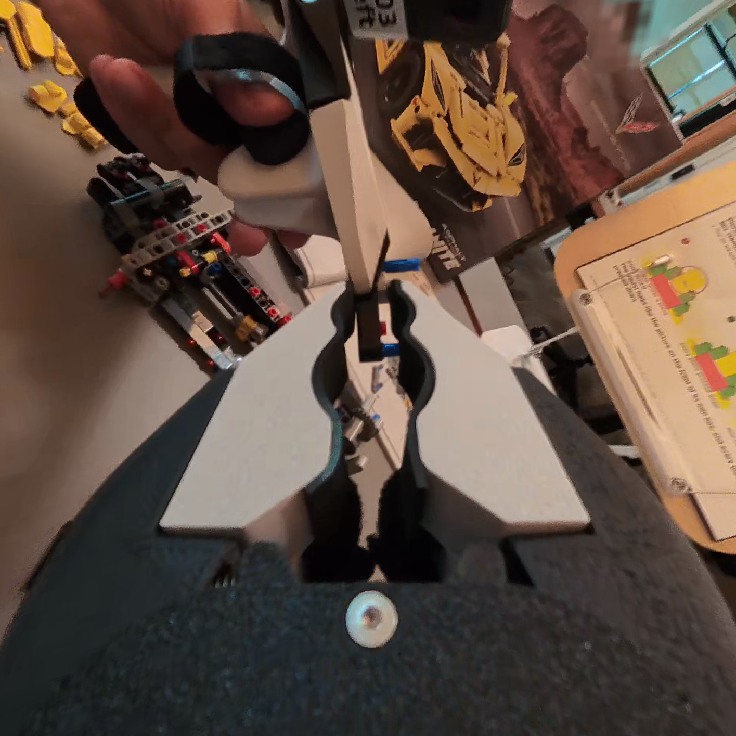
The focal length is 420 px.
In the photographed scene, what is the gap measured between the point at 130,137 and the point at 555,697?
0.222m

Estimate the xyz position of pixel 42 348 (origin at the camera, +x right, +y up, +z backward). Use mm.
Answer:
(-148, 11, -195)

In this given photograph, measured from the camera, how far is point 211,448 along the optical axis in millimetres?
78

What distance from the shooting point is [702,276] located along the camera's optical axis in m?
0.395

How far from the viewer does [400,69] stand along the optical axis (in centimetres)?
43.1

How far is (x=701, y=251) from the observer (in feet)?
1.296

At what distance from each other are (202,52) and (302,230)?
0.068m

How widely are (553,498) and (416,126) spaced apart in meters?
0.477

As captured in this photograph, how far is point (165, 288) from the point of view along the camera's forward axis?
22.1cm

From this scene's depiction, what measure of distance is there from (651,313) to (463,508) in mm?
439

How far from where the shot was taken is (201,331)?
244 mm

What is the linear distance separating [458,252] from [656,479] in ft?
0.995

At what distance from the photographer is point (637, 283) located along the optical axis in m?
0.412

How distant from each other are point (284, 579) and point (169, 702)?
1.7 centimetres

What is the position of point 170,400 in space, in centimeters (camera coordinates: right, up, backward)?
(-10.5, -1.5, -22.8)

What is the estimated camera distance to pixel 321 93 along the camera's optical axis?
5.18 inches

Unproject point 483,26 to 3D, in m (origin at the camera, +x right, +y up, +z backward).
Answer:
(0.055, 0.165, -0.185)

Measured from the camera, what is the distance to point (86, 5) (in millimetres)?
164
